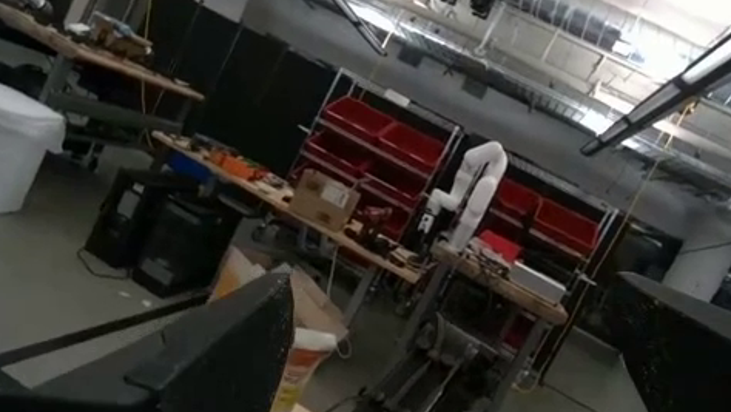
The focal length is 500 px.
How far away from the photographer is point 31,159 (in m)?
2.976

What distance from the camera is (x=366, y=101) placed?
476.0 centimetres

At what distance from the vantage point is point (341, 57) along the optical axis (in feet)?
16.506

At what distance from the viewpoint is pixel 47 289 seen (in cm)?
253.8

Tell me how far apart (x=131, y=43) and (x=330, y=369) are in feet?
9.167

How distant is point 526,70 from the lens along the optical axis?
450.5 cm

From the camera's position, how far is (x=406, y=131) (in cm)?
458.9

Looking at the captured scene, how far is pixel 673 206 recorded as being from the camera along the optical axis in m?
4.568

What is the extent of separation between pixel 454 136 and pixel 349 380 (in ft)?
8.266

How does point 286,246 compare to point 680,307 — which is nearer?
point 680,307

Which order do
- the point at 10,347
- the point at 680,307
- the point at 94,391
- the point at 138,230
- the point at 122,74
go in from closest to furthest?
1. the point at 94,391
2. the point at 680,307
3. the point at 10,347
4. the point at 138,230
5. the point at 122,74

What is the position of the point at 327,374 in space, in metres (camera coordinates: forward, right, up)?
(2.951, -0.214, -0.985)

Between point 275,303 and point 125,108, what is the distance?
4120mm

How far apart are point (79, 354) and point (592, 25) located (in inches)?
144.77

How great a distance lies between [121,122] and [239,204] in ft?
3.712

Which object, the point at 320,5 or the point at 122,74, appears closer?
the point at 122,74

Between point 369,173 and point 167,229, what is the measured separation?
6.391 feet

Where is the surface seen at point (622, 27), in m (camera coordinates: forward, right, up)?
(3.392, 1.834, 1.280)

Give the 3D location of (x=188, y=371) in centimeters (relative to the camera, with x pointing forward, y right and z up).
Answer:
(6.8, -2.3, -2.2)

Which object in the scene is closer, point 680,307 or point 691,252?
point 680,307

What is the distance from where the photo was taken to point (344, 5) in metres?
4.895

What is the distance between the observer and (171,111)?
4.102 m

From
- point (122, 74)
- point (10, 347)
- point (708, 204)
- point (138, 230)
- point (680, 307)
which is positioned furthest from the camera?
point (708, 204)
